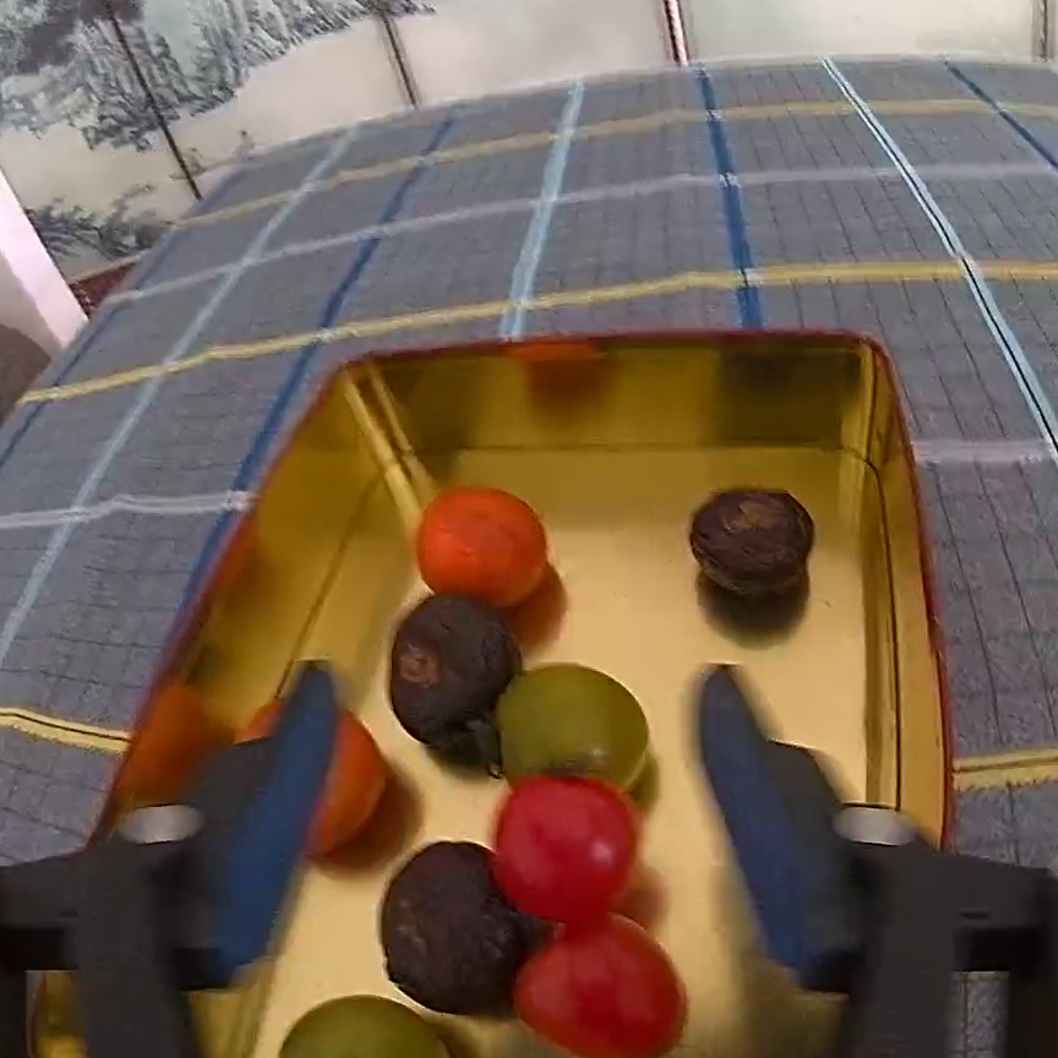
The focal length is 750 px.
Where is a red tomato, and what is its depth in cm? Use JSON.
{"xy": [601, 991], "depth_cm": 11.8}
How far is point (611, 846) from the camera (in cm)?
13.0
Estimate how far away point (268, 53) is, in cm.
108.6
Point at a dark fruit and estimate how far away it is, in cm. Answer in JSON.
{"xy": [451, 665], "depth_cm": 18.2}
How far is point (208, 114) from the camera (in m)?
1.185
